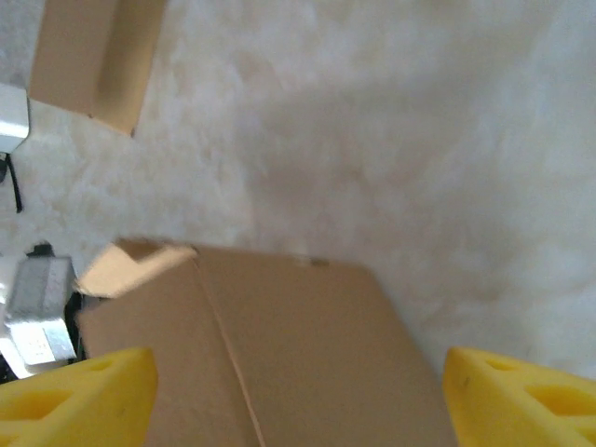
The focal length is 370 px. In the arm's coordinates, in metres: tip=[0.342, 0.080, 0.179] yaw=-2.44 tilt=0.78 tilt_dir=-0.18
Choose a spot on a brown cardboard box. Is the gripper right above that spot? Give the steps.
Brown cardboard box: at (96, 44)
Spot straight below the gripper: (436, 309)
Offset right in the picture ≈ -0.298 m
Offset up in the picture ≈ 0.253 m
Picture right, in the arm's axes = (cos(yaw), sin(yaw)) = (cos(-2.44), sin(-2.44)) = (-0.764, -0.645)
Picture up, in the arm's axes = (-sin(yaw), cos(yaw)) = (0.645, -0.764)
Move = offset right × picture right + offset up × picture up = -0.298 × (-0.764, -0.645) + 0.253 × (0.645, -0.764) = (0.391, -0.001) m
Target = tip + move = (0.342, 0.080) + (0.391, -0.001) = (0.733, 0.079) m
Length of the move = √(0.391² + (-0.001)²) = 0.391 m
Lined up (within 0.02 m)? 0.391 ≥ 0.02, so no
